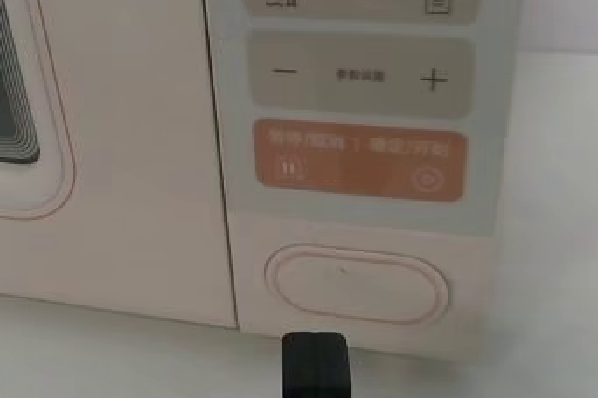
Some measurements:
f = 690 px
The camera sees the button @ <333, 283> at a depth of twenty-one centimetres.
